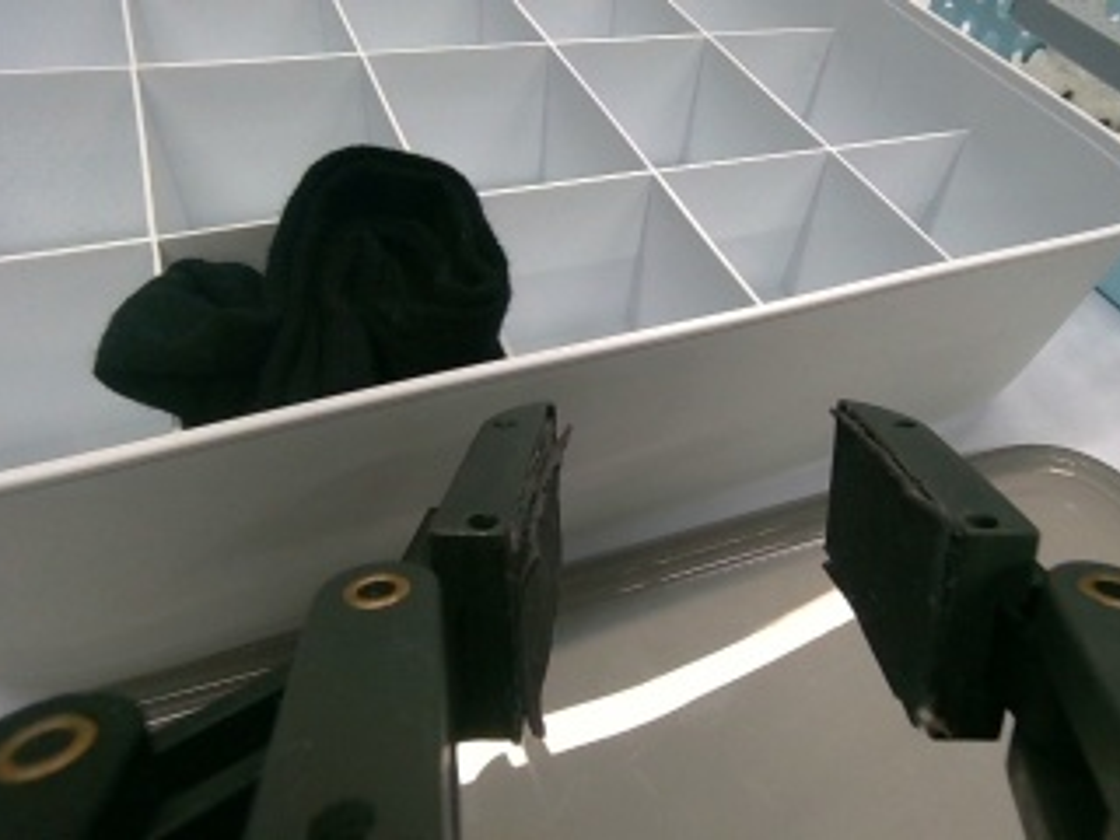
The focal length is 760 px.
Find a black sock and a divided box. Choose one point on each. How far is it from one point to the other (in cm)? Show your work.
Black sock: pixel (341, 285), depth ≈ 14.8 cm
Divided box: pixel (855, 334), depth ≈ 16.3 cm
Gap in the image plane ≈ 10.5 cm
Depth gap = 16.3 − 14.8 = 1.5 cm
Straight-line distance = √(gap in the image plane² + depth gap²) = √(10.5² + 1.5²) = 10.6 cm
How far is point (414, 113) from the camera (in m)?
0.248
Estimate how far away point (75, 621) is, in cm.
13.0
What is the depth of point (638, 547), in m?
0.192
